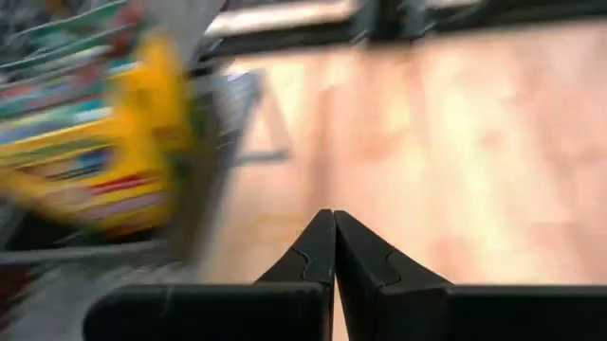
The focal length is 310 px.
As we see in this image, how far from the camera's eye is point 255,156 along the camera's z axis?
1.414 ft

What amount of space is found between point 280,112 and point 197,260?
0.321m

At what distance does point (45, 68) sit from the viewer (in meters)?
0.166

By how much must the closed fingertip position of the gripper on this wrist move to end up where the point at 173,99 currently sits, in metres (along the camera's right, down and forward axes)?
(-0.092, -0.065, 0.079)

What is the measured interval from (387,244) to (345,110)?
393 mm

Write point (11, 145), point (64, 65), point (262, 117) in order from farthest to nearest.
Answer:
point (262, 117), point (64, 65), point (11, 145)

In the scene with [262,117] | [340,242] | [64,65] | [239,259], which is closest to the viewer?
[340,242]

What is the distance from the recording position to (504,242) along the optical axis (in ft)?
0.983

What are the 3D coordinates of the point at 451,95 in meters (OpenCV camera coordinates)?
(0.205, -0.110, 0.429)

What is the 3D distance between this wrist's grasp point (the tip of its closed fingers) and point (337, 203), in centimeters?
25.5

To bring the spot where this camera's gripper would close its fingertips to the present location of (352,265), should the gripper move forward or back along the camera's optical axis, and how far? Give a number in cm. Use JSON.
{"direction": "back", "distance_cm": 3.4}

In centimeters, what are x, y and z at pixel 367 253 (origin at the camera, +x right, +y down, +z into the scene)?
(1.5, 1.9, 7.2)

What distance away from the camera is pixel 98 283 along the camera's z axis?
0.663ft

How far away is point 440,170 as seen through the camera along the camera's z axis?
14.26 inches

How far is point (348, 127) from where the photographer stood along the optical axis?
43.1cm

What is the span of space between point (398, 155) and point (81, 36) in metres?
0.329

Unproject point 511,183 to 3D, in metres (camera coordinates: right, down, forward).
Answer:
(0.226, 0.011, 0.335)

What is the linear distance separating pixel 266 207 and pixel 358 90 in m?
0.233

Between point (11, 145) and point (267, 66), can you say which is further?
point (267, 66)

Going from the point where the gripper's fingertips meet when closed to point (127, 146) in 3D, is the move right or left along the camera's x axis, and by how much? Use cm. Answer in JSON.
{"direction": "left", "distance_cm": 10.1}

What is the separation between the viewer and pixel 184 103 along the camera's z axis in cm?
20.3

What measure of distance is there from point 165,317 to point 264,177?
1.227 ft

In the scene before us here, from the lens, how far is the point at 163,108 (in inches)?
7.12

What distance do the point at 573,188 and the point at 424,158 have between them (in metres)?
0.151

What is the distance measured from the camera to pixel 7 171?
0.498 feet

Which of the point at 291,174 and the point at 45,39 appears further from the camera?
the point at 291,174

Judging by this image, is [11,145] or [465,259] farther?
[465,259]
